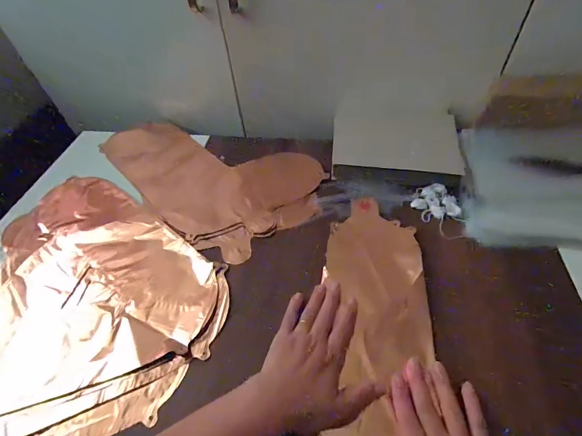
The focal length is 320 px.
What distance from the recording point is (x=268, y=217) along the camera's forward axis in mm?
509

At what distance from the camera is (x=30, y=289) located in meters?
0.44

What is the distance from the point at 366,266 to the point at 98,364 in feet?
1.14

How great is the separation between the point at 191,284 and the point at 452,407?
1.079ft

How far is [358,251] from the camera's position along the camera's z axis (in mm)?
454

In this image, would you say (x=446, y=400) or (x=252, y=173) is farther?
(x=252, y=173)

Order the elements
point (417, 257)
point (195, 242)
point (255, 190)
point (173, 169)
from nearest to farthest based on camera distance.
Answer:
1. point (417, 257)
2. point (195, 242)
3. point (255, 190)
4. point (173, 169)

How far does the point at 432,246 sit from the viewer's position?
444 mm

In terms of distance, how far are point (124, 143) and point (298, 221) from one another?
386 millimetres

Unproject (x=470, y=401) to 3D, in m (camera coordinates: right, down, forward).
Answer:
(0.176, 0.180, 0.317)

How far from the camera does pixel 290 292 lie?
41.2 cm

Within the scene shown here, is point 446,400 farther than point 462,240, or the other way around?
point 462,240

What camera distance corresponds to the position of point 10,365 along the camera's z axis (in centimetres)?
38.5

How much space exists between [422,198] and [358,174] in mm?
108

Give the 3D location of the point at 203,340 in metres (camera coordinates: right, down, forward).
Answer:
(-0.104, 0.146, 0.383)

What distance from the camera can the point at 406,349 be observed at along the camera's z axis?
1.186 feet

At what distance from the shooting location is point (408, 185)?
0.52m

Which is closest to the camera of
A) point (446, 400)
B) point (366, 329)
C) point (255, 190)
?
point (446, 400)

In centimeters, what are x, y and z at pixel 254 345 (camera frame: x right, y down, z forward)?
(-4.1, 14.6, 37.1)

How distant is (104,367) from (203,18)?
0.53m

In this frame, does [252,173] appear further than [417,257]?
Yes

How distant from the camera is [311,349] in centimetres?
34.9

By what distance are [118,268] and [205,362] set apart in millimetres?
198
